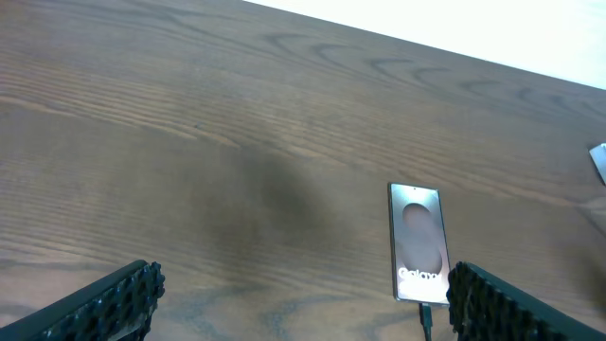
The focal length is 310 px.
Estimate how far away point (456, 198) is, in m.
0.467
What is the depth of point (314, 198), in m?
0.417
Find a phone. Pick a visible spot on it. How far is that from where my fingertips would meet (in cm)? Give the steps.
Where the fingertips would meet: at (302, 279), depth ≈ 9.5 cm
Phone: at (419, 251), depth ≈ 40.3 cm
Ahead = object depth − fingertip depth = 40.3 − 9.5 = 30.8 cm
Right of the fingertips ≈ 15.1 cm
Down from the fingertips ≈ 7.2 cm
Straight-line distance = √(ahead² + right² + down²) = √(30.8² + 15.1² + 7.2²) = 35.0 cm
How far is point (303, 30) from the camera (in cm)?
59.3
